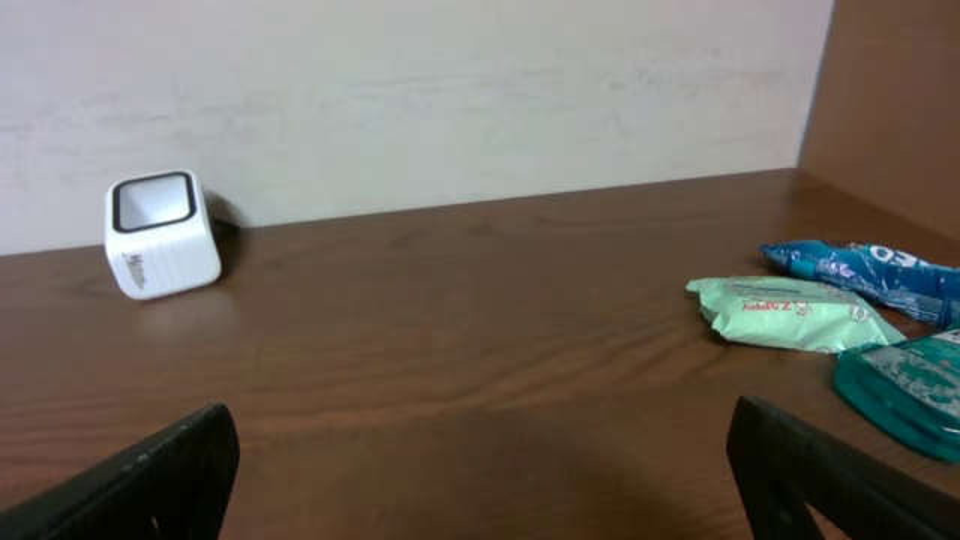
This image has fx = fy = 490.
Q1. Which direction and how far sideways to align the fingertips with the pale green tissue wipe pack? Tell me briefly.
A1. Best guess: 8.4 inches to the right.

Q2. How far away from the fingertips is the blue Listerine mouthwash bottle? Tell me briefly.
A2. About 12.6 inches.

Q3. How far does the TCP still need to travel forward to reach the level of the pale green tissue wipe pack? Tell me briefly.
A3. 9.3 inches or so.

